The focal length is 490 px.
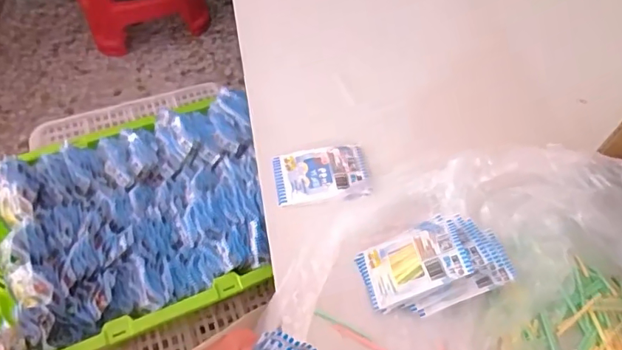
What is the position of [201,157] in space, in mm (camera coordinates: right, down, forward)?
(-182, -29, 811)

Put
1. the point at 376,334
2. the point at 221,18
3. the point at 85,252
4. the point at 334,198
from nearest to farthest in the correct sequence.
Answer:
the point at 376,334 → the point at 334,198 → the point at 85,252 → the point at 221,18

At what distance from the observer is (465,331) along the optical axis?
457 mm

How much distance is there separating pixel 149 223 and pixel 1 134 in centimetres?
91.0

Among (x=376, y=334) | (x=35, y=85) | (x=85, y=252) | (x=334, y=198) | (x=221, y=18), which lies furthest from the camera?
(x=221, y=18)

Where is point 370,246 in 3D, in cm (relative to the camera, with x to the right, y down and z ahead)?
(6.3, 7.7, 51.6)

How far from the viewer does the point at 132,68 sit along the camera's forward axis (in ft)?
4.974

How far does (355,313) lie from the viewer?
478mm

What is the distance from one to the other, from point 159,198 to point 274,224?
31.0 centimetres

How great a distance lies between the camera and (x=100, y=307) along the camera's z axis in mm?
663

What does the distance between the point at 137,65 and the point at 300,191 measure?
1.153 m

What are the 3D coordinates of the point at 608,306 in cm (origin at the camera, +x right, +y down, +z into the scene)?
(29.8, 13.2, 48.0)

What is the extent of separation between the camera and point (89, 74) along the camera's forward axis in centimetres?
148.0

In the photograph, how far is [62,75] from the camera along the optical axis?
1478 millimetres

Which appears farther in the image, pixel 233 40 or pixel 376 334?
pixel 233 40

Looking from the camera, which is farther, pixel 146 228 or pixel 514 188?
pixel 146 228

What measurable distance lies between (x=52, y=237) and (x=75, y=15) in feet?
3.720

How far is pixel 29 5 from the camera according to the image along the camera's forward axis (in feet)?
5.180

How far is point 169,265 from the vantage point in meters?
0.708

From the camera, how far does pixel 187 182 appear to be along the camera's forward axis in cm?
79.9

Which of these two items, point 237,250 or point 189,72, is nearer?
point 237,250

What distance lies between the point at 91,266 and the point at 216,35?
43.00 inches

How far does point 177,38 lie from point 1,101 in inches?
21.19
